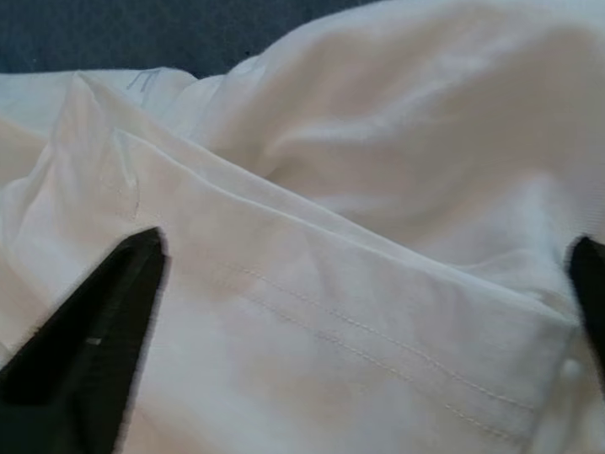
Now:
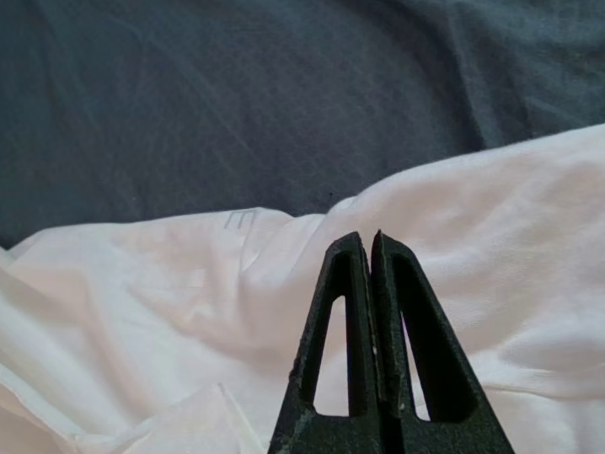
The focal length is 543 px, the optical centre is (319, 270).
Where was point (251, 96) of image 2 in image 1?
out of view
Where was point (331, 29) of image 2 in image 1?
out of view
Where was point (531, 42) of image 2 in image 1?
out of view
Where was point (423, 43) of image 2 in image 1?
out of view
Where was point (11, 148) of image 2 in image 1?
out of view
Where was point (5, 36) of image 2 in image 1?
out of view
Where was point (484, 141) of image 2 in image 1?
out of view
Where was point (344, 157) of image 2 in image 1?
[262, 5]
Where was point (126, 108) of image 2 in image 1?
out of view
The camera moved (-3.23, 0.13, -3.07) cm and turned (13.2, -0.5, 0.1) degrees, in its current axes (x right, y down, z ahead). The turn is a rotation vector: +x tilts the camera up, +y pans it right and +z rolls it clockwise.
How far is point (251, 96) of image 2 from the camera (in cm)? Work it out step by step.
In image 1: out of view, so can't triangulate
Depth: about 30.0 cm
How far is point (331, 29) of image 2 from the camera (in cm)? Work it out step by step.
In image 1: out of view, so can't triangulate
Depth: about 28.6 cm
